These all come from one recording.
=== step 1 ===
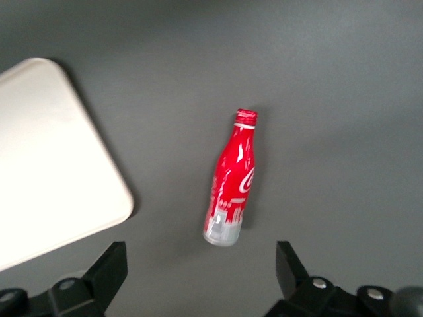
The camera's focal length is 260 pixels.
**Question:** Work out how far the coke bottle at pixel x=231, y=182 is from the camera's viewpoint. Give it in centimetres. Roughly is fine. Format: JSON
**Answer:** {"result_cm": 33}

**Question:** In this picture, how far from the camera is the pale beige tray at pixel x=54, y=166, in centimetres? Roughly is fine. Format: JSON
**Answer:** {"result_cm": 39}

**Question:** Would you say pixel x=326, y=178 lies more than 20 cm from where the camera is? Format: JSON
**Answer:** {"result": true}

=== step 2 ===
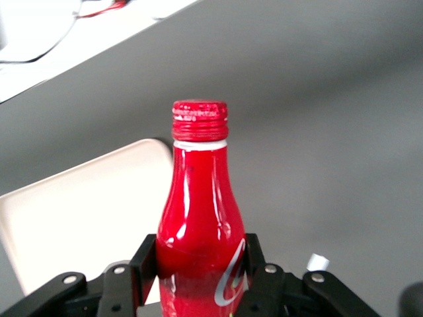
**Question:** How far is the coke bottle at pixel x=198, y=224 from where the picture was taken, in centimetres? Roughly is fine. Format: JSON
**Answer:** {"result_cm": 12}

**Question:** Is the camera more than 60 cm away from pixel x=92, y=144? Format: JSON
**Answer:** {"result": false}

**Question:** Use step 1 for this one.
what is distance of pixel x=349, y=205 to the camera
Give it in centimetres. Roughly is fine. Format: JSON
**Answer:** {"result_cm": 37}

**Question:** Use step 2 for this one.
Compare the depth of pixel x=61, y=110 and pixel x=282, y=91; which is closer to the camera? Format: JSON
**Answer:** {"result": "pixel x=282, y=91"}

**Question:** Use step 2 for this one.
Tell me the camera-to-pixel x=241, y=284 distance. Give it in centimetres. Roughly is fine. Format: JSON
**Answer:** {"result_cm": 14}

